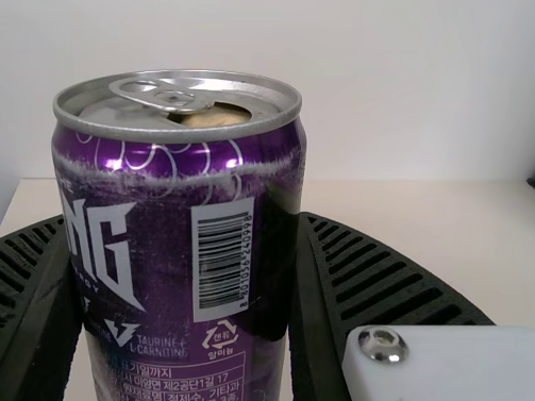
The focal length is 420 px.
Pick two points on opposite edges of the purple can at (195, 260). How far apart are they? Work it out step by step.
True span ≈ 5.2 cm
Edge pixels: (71, 260), (294, 260)
Span in the image = 294 - 71 = 223 px
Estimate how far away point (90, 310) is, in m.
0.10
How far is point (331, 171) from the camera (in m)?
0.39
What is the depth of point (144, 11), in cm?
28.9
